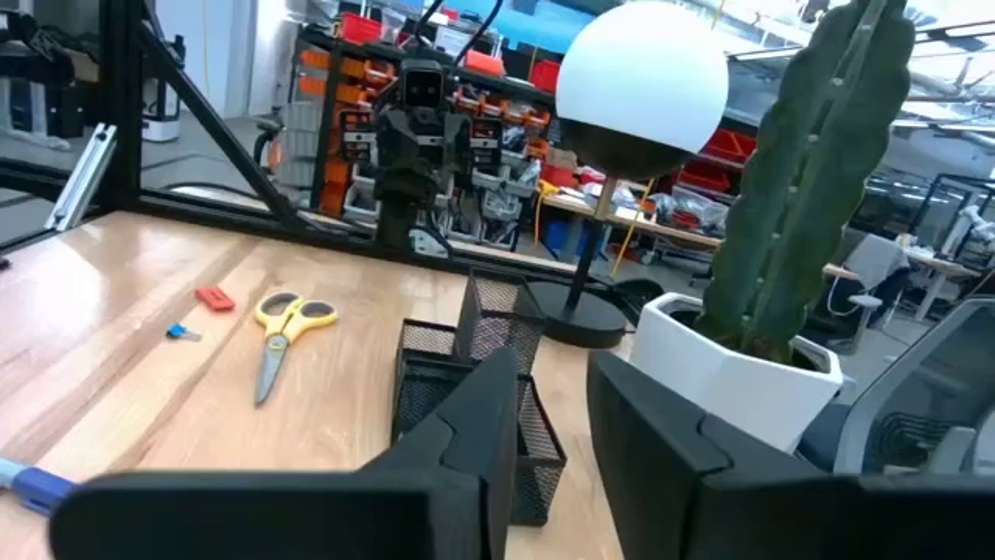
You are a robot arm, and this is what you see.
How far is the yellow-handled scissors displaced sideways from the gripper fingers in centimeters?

21.8 cm left

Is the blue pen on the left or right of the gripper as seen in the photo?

left

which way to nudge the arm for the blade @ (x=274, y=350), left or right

left

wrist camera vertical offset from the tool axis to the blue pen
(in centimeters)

13.0 cm down

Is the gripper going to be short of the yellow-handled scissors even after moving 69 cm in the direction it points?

no

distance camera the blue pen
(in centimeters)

25.0 cm

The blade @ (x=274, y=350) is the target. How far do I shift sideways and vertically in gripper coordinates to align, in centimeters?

20.5 cm left and 15.0 cm down

